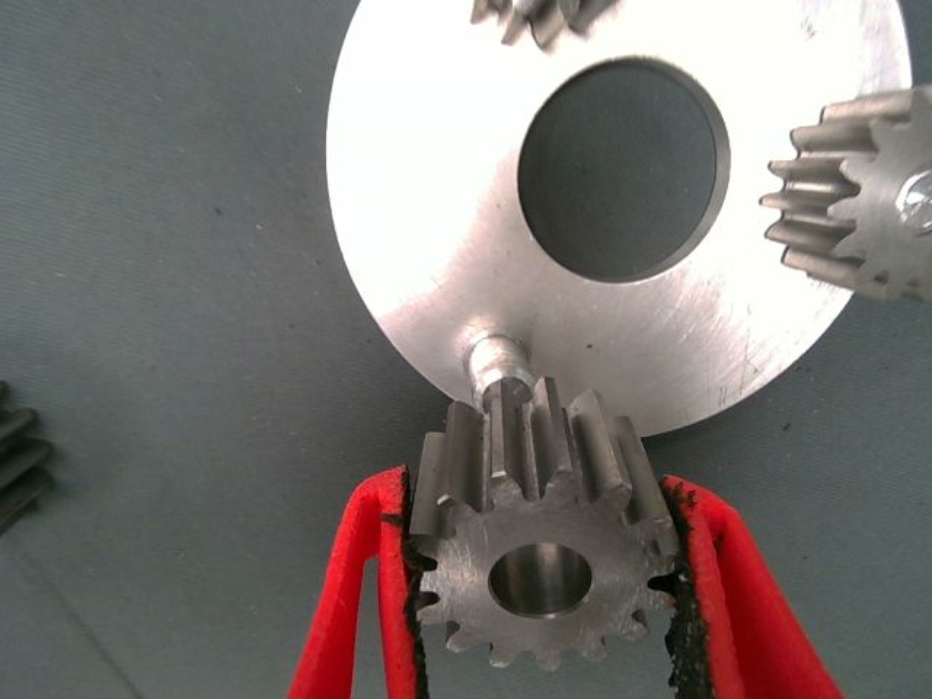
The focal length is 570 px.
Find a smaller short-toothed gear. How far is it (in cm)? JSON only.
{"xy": [855, 197], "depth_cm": 11.2}
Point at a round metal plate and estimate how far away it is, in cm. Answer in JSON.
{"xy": [434, 102], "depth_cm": 12.7}
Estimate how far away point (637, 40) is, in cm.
12.6
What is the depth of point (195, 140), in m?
0.133
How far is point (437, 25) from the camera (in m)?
0.122
